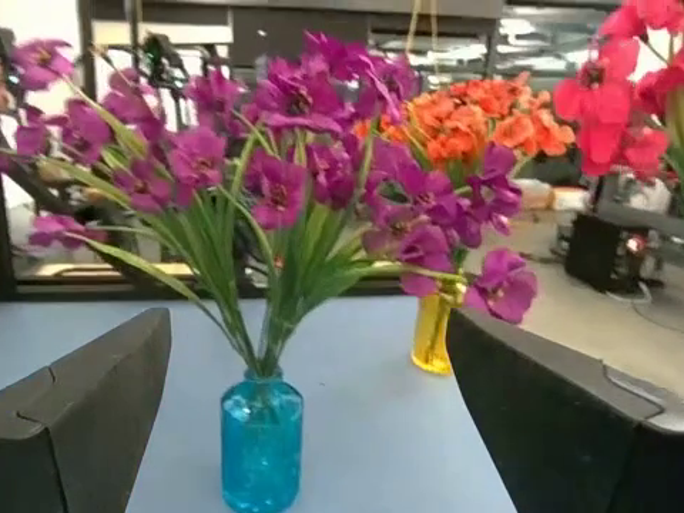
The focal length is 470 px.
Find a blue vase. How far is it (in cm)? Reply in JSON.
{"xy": [261, 403], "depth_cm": 33.6}
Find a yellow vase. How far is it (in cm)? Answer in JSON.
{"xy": [436, 305], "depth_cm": 54.6}
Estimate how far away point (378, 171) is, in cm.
24.4
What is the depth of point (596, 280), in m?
3.30
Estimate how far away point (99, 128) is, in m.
0.25
